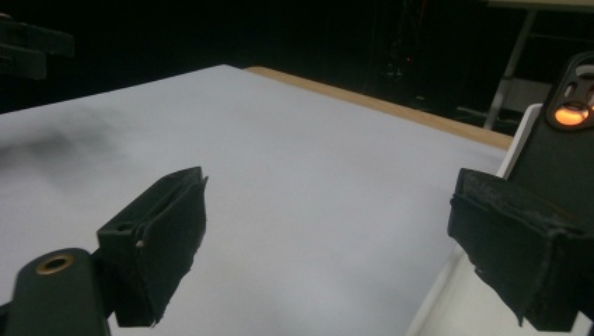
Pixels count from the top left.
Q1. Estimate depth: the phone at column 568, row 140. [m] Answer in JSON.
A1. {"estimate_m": 0.215}

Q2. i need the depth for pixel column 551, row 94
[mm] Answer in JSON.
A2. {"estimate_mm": 232}

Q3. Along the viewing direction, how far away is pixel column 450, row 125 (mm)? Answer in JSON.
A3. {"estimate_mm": 474}

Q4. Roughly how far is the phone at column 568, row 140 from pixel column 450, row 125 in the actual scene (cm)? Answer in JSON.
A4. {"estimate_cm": 26.8}

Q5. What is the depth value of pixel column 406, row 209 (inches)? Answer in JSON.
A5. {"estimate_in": 10.9}

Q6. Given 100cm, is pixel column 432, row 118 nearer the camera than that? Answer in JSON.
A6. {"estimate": true}

